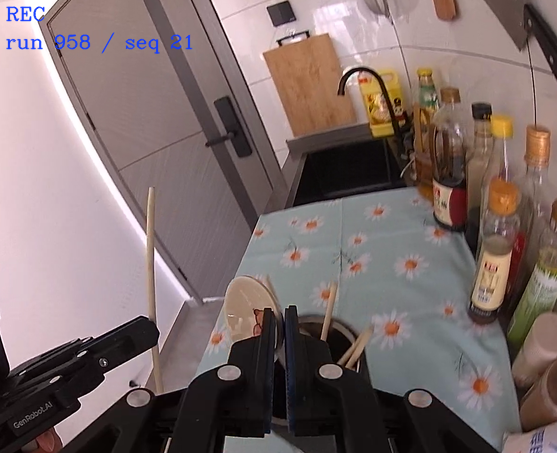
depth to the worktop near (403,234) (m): 0.53
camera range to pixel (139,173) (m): 1.39
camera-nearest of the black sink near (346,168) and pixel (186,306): black sink near (346,168)
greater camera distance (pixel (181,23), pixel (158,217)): pixel (158,217)
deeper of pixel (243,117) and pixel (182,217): pixel (182,217)
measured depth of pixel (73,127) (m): 1.23
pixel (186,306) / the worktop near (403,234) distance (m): 1.75
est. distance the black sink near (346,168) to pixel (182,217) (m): 0.91
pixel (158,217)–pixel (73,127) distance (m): 0.74
